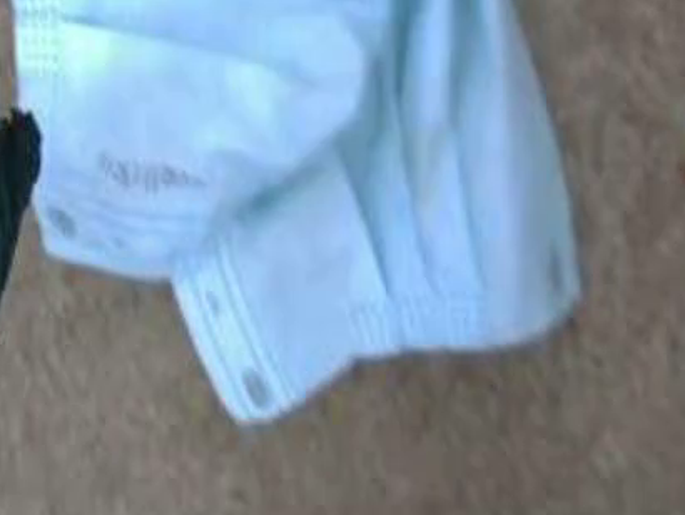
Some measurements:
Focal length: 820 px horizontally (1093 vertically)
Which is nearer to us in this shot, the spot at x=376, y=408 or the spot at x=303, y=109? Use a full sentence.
Checking the spot at x=376, y=408 against the spot at x=303, y=109, the one with less depth is the spot at x=303, y=109.

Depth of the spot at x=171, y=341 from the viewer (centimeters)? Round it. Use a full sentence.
Relative to the camera, the spot at x=171, y=341 sits at a depth of 19 cm.

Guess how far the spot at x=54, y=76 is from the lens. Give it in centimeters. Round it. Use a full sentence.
The spot at x=54, y=76 appears at a camera distance of 16 cm.

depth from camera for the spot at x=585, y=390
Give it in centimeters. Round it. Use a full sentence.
In this image, the depth of the spot at x=585, y=390 is roughly 18 cm.

